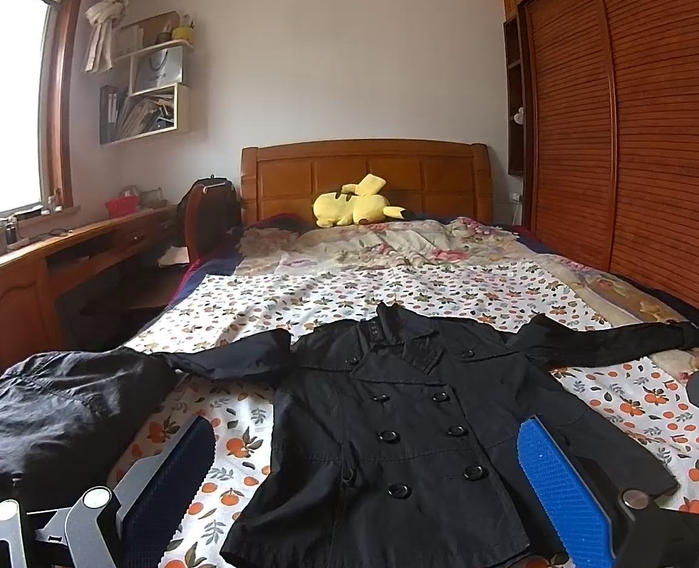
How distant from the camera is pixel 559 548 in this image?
250 mm

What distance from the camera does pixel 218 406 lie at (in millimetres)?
556

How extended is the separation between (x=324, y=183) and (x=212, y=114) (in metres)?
0.868

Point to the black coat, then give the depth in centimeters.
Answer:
(399, 440), 45.9 centimeters

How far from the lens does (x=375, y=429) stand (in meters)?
0.489

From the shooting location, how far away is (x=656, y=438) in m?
0.370

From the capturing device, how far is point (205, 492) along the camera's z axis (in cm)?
37.0

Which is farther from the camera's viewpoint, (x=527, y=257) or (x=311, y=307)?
(x=527, y=257)

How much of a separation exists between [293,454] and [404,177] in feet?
6.303

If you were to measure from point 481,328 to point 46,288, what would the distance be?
53.92 inches

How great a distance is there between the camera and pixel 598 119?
44.92 inches

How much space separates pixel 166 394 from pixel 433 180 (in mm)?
1929

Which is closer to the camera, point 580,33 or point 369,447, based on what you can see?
point 369,447

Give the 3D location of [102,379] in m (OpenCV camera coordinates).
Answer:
(-0.371, 0.134, 0.457)

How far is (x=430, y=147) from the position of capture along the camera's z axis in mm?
2110

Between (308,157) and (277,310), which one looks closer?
(277,310)

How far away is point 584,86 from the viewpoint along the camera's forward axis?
3.893ft

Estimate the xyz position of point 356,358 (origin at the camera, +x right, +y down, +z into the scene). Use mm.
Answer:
(12, 141, 705)
